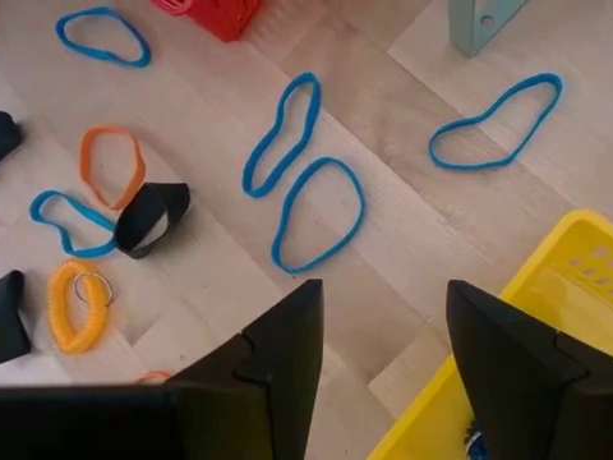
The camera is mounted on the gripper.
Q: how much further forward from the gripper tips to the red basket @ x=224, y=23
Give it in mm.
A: 178 mm
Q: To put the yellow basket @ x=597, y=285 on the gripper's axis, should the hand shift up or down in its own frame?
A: down
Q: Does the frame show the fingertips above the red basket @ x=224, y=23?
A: nope
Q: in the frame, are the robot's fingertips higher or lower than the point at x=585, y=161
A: lower
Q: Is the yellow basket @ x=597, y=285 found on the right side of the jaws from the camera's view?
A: yep
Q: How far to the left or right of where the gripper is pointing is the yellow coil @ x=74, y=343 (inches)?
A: left by 7.2 in
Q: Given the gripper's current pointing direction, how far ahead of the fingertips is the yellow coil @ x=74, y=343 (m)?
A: 0.116 m
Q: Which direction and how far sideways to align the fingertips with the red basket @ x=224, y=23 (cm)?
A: left by 8.8 cm
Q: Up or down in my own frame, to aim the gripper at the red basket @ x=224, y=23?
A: up
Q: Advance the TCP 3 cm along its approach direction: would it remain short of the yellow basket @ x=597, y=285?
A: yep
